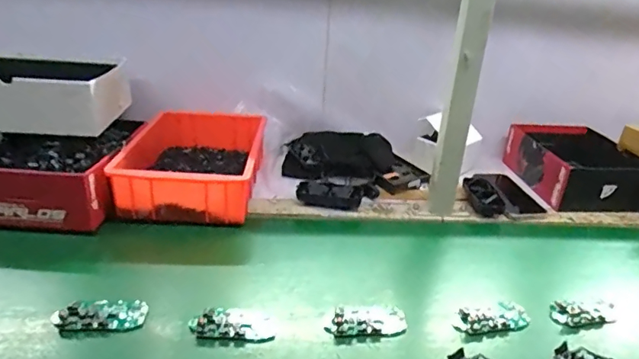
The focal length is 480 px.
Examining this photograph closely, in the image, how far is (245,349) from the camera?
54.3 centimetres

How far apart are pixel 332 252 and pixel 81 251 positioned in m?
0.37

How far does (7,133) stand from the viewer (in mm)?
826

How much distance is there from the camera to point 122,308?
0.58m

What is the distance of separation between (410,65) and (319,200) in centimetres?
50.7

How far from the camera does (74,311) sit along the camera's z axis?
56.9 cm

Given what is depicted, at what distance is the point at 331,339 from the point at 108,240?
1.244 feet

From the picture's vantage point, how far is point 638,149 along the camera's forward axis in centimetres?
91.4

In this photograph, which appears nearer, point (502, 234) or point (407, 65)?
point (502, 234)

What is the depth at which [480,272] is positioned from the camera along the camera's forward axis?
0.71 meters

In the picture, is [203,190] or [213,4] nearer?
[203,190]

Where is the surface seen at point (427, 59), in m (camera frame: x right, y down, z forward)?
(0.264, -0.291, 1.167)

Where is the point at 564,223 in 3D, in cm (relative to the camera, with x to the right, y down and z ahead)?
(43.1, 7.8, 81.5)

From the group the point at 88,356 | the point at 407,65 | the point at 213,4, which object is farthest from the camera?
the point at 407,65

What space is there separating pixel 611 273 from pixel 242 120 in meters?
0.73

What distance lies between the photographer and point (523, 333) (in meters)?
0.57

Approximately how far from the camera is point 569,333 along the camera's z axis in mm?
579

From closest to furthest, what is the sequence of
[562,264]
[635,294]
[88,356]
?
1. [88,356]
2. [635,294]
3. [562,264]

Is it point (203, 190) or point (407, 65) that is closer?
point (203, 190)

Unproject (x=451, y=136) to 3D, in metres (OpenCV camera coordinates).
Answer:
(0.210, -0.068, 0.756)

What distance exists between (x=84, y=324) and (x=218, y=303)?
5.78 inches

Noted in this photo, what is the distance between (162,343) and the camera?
548mm

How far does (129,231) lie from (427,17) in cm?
77.7
